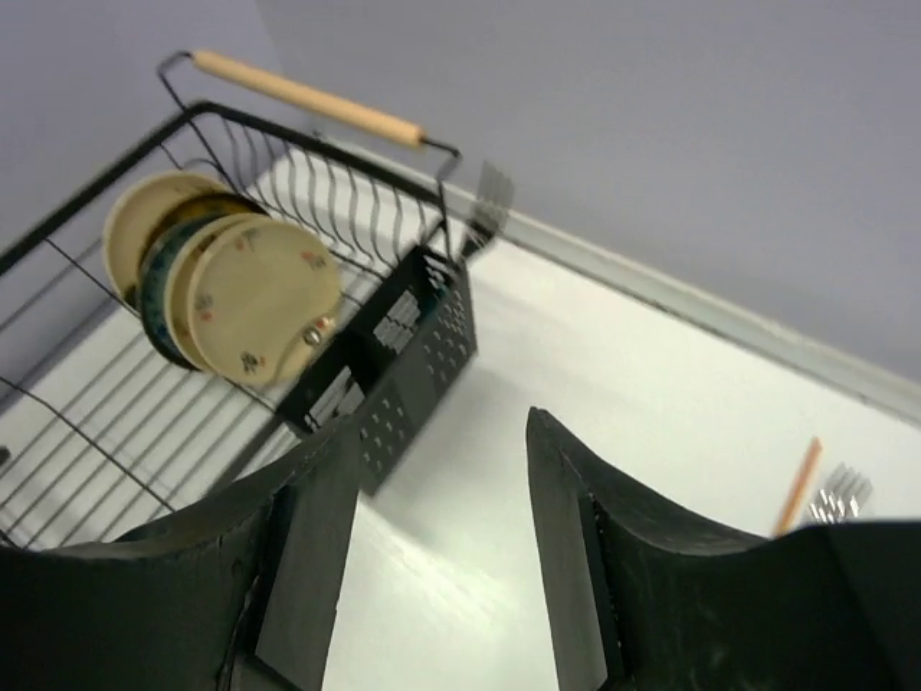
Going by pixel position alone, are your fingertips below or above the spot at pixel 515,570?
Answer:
above
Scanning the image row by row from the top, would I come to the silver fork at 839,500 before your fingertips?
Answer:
nope
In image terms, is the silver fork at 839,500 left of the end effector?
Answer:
nope
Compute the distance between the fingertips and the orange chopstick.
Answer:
16.5 inches
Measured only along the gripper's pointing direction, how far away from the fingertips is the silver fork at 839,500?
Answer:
4.2 inches
